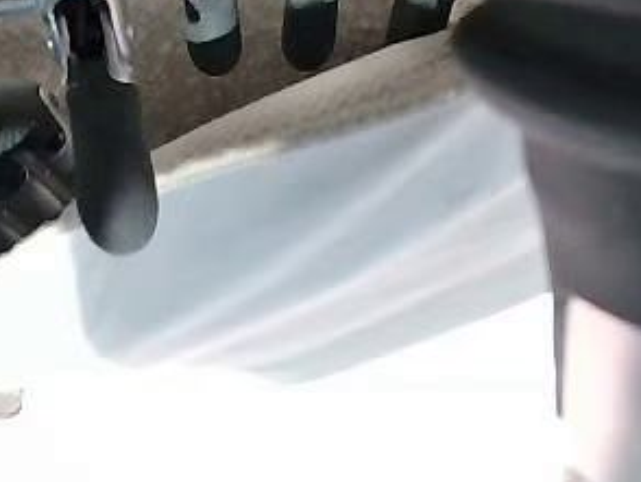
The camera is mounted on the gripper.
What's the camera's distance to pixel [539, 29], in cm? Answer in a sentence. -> In camera coordinates, pixel [539, 29] has a depth of 6.5 centimeters.
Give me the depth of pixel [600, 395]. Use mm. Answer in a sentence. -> Along the camera's viewing axis, pixel [600, 395] is 86 millimeters out.
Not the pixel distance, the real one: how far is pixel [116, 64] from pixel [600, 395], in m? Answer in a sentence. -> Between pixel [116, 64] and pixel [600, 395], the distance is 0.102 meters.
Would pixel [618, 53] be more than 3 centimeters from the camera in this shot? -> yes
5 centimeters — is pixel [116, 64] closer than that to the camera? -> no
